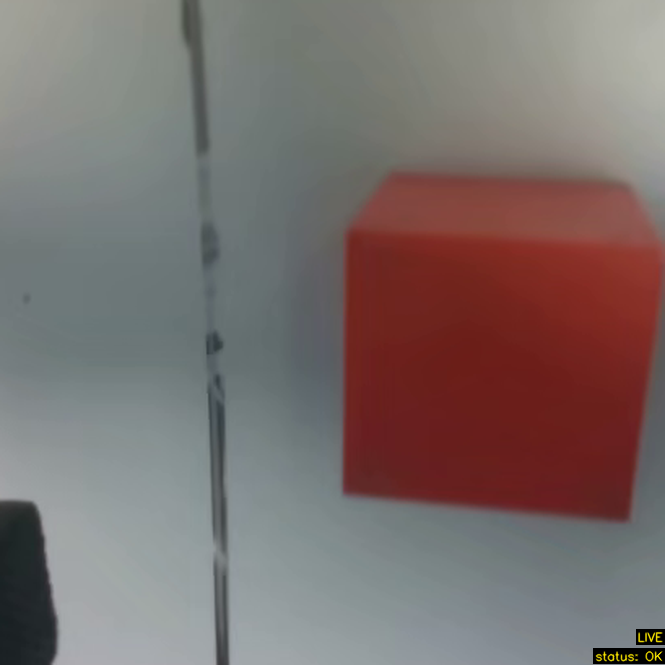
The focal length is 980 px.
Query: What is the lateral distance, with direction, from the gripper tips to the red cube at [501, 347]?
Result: right 1cm
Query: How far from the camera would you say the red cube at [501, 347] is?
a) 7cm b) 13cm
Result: b)
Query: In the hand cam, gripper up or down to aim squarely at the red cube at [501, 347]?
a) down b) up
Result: b)
